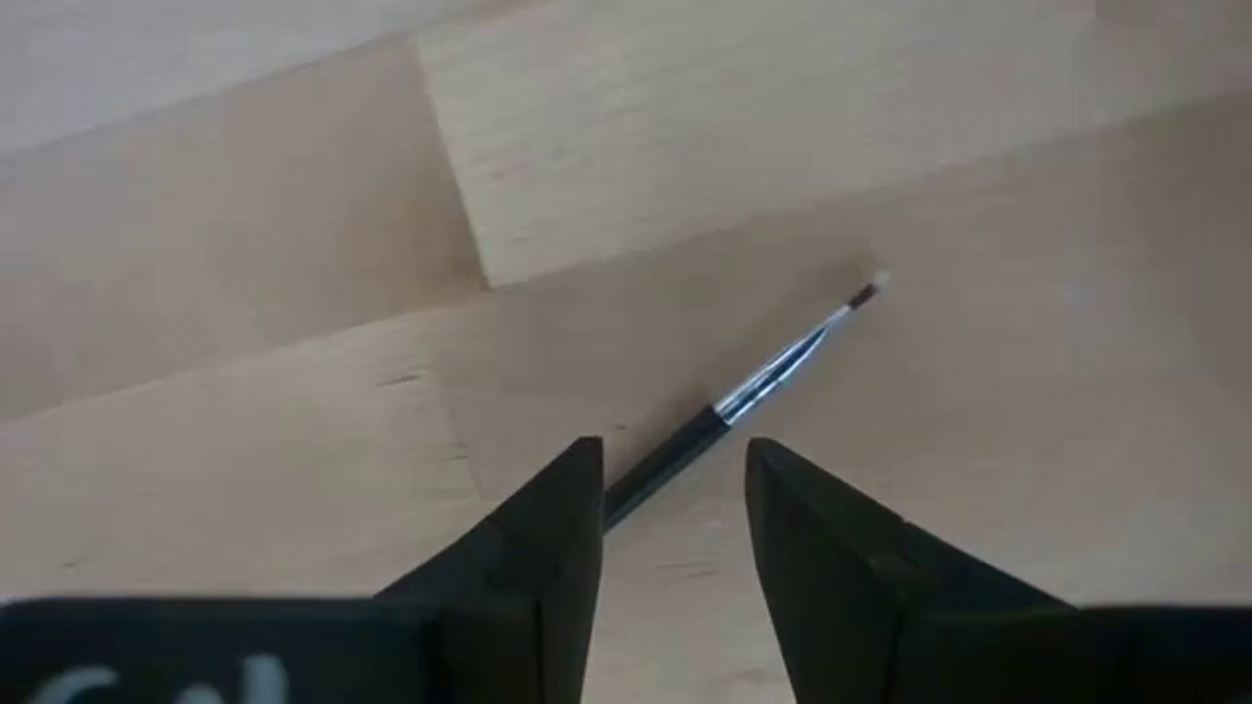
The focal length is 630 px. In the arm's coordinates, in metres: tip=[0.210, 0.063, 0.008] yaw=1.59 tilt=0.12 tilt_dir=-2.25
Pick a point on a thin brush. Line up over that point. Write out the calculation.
Thin brush: pixel (754, 392)
Spot straight below the gripper: (685, 439)
Offset right in the picture ≈ 0.012 m
Offset up in the picture ≈ 0.008 m
Picture right, in the arm's axes = (cos(yaw), sin(yaw)) = (cos(1.59), sin(1.59)) = (-0.019, 1.000)
Picture up, in the arm's axes = (-sin(yaw), cos(yaw)) = (-1.000, -0.019)
Move = offset right · picture right + offset up · picture up = 0.012 · (-0.019, 1.000) + 0.008 · (-1.000, -0.019) = (-0.008, 0.012) m
Target = tip + move = (0.210, 0.063) + (-0.008, 0.012) = (0.202, 0.075) m
Distance to move = √((-0.008)² + 0.012²) = 0.014 m
Lined up already (within 0.02 m)? 0.014 < 0.02, so yes
